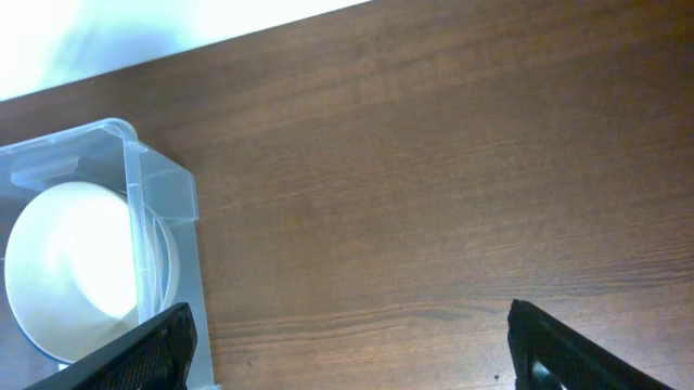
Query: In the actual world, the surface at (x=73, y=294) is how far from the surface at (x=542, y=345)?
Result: They're about 0.542m apart.
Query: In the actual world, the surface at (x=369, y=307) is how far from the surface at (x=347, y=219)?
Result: They're about 0.106m apart.
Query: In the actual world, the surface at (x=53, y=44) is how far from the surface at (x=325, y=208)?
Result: They're about 0.420m apart.
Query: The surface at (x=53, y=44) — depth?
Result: About 0.459m.
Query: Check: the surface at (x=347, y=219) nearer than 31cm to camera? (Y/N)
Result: N
